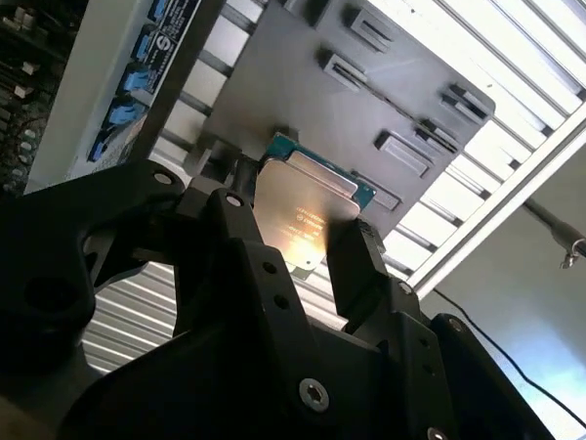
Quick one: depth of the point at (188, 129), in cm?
About 35.2 centimeters
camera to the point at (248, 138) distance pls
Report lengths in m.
About 0.353 meters
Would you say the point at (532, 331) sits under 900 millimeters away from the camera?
No
